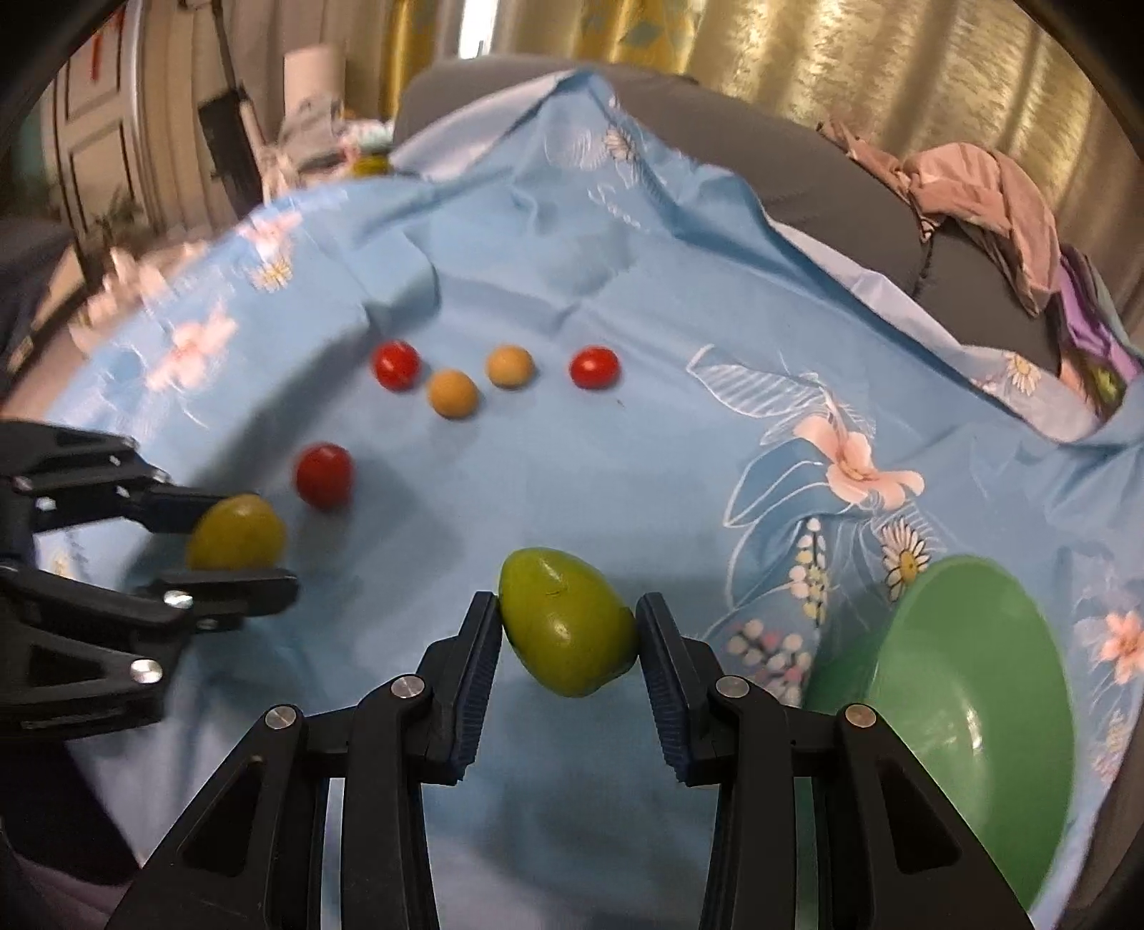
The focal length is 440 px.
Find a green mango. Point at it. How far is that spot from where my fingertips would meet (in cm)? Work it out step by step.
Where the fingertips would meet: pixel (573, 612), depth ~ 12.9 cm
Green mango: pixel (564, 619), depth ~ 10.3 cm
Forward = object depth - fingertip depth = 10.3 - 12.9 = -2.6 cm
Right of the fingertips ~ -0.2 cm
Down from the fingertips ~ -0.6 cm
Distance = sqrt(forward**2 + right**2 + down**2) = sqrt((-2.6)**2 + (-0.2)**2 + (-0.6)**2) = 2.7 cm
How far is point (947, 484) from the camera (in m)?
0.268
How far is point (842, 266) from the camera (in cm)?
38.3
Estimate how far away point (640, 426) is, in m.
0.253
